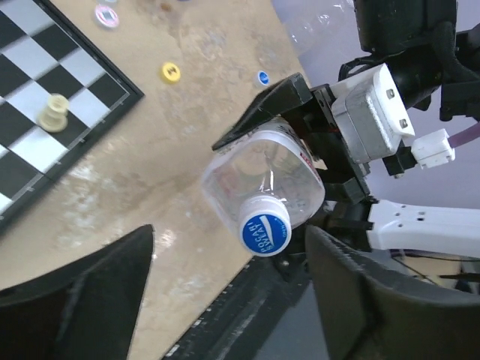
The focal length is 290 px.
Operator: From the camera's viewpoint, should the white pawn be moved left or right to close the sideways gap to the white bottle cap at [264, 217]?
Robot: right
Operator: If something moved straight from the lens to each object at the same pace, which trip, to the white pawn or the white bottle cap at [264, 217], would be quicker?
Robot: the white bottle cap
Operator: A scanner reads this picture one horizontal line at a time, beginning with the top line. Which of the white pawn or the white bottle cap at [264, 217] does it reach first?
Robot: the white pawn
Operator: Which edge should a side-to-side scan start from, right or left, if the white pawn is meant to come ahead of the white bottle cap at [264, 217]?
Robot: left
Operator: Moving the chessboard at [47, 58] which way, right or left, would make it more off-centre in the picture?
Robot: left
